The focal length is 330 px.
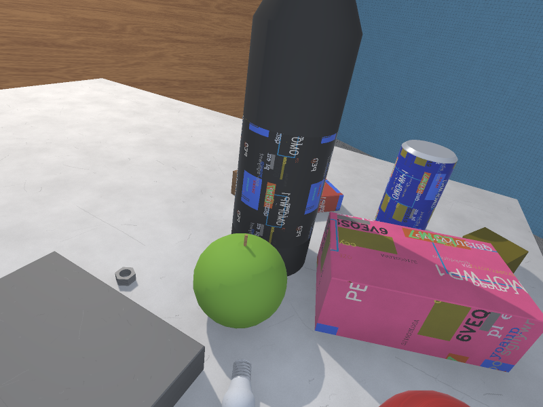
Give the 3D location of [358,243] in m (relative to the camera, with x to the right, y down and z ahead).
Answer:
(0.081, 0.037, 0.304)

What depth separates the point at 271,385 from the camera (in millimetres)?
243

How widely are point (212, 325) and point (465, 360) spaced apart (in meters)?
0.221

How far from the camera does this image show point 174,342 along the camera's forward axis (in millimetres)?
230

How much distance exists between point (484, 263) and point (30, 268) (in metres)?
0.400

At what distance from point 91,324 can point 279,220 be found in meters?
0.169

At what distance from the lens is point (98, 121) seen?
2.142ft

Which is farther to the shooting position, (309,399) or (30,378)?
(309,399)

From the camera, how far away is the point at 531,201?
2.336 metres

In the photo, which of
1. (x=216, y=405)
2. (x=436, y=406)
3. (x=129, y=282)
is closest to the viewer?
(x=436, y=406)

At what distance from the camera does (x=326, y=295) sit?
0.268 metres

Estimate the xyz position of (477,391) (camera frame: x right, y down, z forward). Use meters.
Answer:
(0.166, 0.152, 0.263)

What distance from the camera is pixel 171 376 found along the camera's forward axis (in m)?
0.209

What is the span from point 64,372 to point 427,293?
0.856 feet

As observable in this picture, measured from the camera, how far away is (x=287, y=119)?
0.837 feet

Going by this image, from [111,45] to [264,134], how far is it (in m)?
2.438

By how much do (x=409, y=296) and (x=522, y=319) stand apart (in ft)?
0.286

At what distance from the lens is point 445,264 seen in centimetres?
29.4

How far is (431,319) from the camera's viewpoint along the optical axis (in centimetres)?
26.5

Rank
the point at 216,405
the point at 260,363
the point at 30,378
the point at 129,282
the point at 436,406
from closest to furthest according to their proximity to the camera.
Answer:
the point at 436,406
the point at 30,378
the point at 216,405
the point at 260,363
the point at 129,282

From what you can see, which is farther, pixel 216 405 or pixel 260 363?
pixel 260 363

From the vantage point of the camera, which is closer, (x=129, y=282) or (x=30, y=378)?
(x=30, y=378)

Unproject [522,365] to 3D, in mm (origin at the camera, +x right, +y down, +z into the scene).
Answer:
(225, 145, 291)
